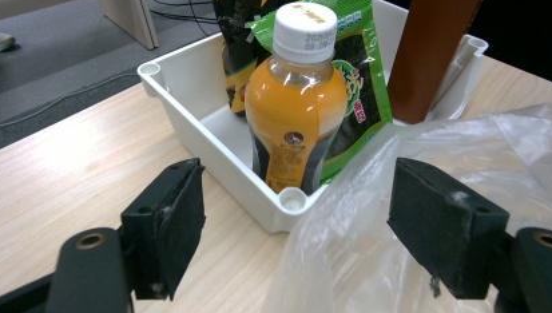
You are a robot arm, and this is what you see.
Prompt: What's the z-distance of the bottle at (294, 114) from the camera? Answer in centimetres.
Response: 15.0 centimetres

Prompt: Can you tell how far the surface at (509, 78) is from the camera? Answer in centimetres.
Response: 40.2 centimetres

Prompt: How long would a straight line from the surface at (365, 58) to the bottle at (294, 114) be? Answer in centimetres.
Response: 15.0 centimetres

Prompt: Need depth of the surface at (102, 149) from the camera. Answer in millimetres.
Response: 293 millimetres

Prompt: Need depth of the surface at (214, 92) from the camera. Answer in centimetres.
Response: 31.7 centimetres

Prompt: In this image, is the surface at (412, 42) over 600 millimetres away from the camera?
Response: no

